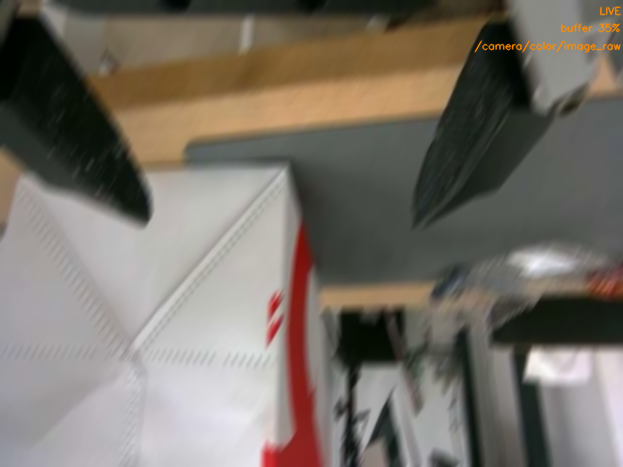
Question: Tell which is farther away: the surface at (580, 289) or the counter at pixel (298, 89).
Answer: The surface at (580, 289) is farther.

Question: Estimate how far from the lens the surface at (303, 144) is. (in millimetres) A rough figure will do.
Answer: About 187 millimeters.

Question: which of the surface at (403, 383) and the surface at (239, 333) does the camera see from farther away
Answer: The farther one is the surface at (403, 383).

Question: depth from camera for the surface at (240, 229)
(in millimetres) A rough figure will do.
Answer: Maybe 188 millimeters.

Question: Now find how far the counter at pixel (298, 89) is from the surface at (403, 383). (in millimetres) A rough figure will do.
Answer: Just about 2870 millimeters.

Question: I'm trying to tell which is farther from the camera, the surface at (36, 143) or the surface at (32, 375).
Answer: That would be the surface at (32, 375).

